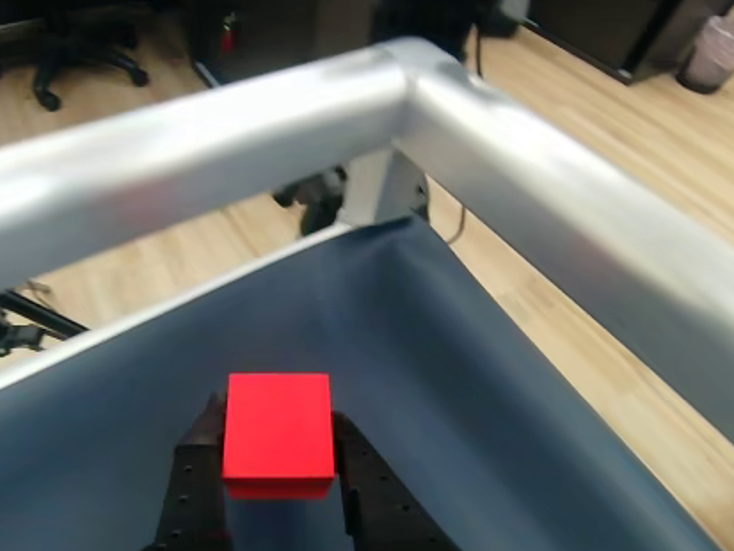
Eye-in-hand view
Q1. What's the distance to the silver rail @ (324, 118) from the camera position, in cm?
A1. 15.9 centimeters

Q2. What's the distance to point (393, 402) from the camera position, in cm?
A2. 20.8 centimeters

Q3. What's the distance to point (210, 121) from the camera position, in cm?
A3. 13.8 centimeters

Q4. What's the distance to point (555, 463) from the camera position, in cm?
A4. 19.6 centimeters

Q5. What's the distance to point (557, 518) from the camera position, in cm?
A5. 18.4 centimeters

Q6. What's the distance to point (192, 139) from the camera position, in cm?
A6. 13.4 centimeters

